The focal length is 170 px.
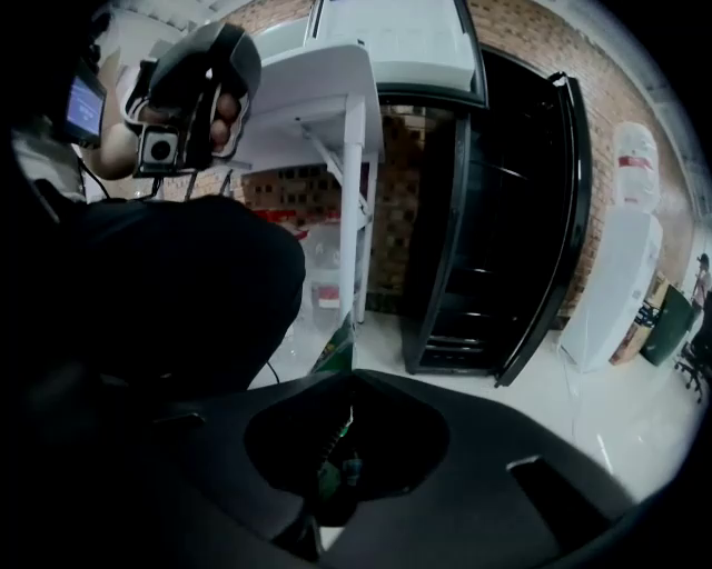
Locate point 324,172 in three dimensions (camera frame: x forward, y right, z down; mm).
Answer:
(740, -152, -554)

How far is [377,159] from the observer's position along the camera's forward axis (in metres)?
0.570

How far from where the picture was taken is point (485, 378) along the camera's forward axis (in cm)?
55.2

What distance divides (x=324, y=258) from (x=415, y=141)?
0.672 metres

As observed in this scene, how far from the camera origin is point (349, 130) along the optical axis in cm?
23.5

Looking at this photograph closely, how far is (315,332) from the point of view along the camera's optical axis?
774 mm

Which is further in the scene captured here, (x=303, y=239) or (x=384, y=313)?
(x=384, y=313)

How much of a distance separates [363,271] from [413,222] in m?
0.339

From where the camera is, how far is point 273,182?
31.50 inches

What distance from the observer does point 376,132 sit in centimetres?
36.4

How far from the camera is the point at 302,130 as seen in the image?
1.075 feet

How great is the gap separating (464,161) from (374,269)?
0.650 m

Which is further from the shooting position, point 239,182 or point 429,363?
point 239,182

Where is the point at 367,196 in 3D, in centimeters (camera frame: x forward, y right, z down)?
(65.8, 5.3, -37.0)

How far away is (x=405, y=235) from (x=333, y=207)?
0.387 m

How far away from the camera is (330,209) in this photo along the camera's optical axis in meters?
0.809

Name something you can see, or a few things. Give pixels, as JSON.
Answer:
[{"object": "black fridge", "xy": [490, 222]}]

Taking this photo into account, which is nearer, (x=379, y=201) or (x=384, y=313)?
(x=379, y=201)
